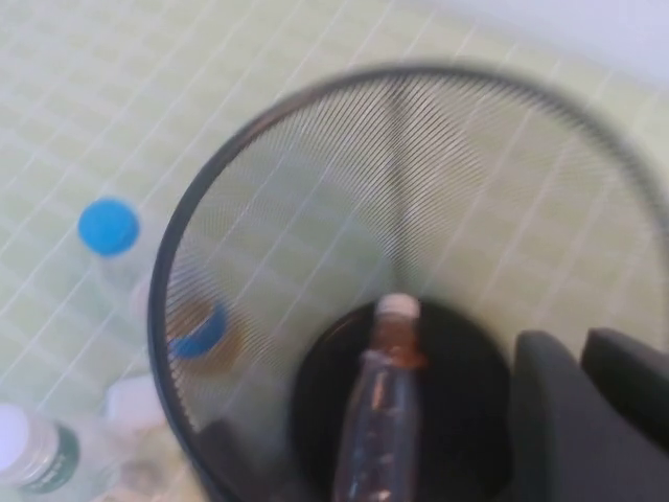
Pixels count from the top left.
How far away from the viewer does the surface at (527,445) sit? Reply in plain English.
That's 10.3cm.
What's the camera depth reading for the surface at (204,61)? Reply in plain English.
Close to 72.6cm.
the camera and the surface at (552,473) less than 10cm apart?
yes
